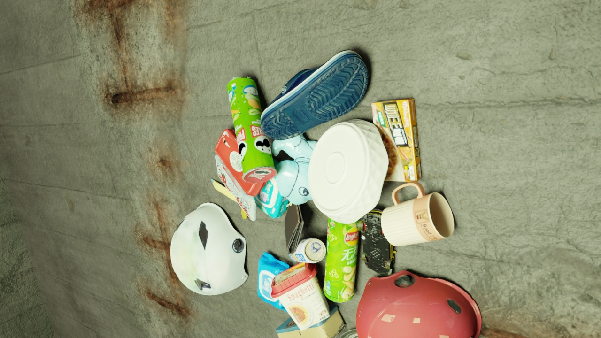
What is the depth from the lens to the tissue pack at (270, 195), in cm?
102.3
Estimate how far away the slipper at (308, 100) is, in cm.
85.8
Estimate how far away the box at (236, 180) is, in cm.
103.0
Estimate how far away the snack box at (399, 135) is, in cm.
80.7
